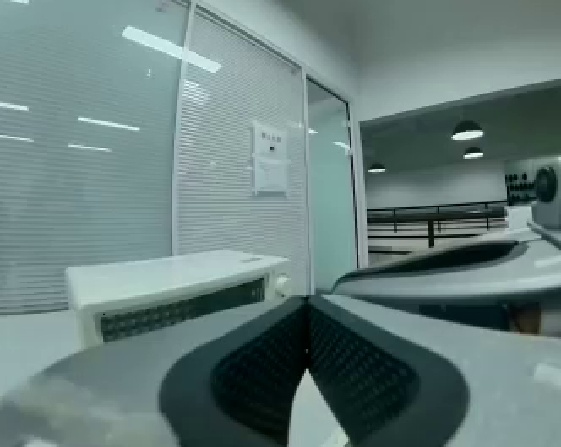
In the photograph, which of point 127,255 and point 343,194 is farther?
point 343,194

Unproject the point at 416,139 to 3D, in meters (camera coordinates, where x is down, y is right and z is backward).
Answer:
(-1.334, 2.270, -3.723)

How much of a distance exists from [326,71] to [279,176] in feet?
4.25

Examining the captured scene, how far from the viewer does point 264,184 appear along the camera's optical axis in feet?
5.27

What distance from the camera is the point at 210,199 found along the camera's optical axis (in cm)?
132.1

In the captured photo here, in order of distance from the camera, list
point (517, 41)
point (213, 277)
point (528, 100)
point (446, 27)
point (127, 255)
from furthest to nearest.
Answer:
point (528, 100) → point (446, 27) → point (517, 41) → point (127, 255) → point (213, 277)

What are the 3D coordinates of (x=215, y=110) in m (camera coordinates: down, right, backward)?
(-0.617, -0.372, -1.301)

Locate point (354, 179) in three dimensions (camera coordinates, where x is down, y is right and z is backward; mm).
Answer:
(-449, 778, -2595)

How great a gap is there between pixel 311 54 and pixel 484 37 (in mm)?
1774

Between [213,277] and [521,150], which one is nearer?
[213,277]

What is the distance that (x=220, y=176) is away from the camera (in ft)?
4.47

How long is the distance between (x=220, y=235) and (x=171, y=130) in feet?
1.97

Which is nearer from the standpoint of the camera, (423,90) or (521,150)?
(423,90)

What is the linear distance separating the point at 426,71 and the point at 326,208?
70.51 inches

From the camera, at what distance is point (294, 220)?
183.7cm

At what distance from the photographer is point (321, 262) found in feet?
7.12

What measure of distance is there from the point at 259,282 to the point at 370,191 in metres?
4.04

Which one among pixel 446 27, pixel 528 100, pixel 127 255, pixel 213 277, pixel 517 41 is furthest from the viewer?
pixel 528 100

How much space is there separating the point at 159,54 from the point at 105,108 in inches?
15.89

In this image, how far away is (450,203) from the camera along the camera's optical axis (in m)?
3.51

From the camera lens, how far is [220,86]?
4.294ft

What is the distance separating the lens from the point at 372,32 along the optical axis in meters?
2.38

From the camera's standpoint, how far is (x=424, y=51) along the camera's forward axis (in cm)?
203.9
